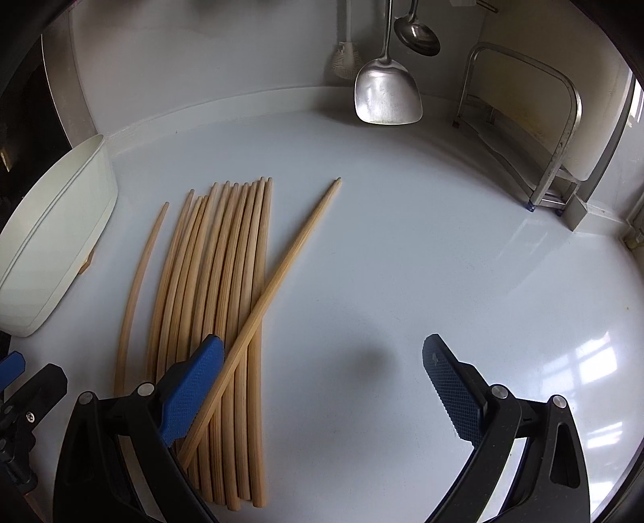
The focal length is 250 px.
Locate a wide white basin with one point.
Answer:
(52,250)

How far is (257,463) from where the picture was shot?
9.2 cm

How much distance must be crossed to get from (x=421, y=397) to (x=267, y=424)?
0.082 m

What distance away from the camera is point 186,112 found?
0.967ft

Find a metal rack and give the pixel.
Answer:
[535, 133]

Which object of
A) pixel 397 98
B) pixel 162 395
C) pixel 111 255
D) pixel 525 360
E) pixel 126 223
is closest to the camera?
pixel 162 395

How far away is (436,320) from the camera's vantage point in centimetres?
13.7

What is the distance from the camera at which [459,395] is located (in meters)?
0.072

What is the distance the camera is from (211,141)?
27.5 centimetres

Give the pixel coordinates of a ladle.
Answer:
(416, 34)

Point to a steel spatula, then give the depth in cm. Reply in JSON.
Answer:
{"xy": [386, 84], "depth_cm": 23.3}

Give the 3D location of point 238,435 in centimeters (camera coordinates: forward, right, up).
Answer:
(10.0, -4.3, -8.3)

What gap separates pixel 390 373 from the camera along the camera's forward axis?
12.1 centimetres

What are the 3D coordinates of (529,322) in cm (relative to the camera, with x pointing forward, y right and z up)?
(13.1, 15.1, -3.6)

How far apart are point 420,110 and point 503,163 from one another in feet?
0.425

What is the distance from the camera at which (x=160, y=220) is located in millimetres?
187

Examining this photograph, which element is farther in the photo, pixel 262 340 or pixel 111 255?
pixel 111 255

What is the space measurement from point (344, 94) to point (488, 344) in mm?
372

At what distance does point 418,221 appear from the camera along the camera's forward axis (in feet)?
0.601

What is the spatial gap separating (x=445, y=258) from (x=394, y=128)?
0.735ft

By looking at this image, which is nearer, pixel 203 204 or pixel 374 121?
pixel 203 204
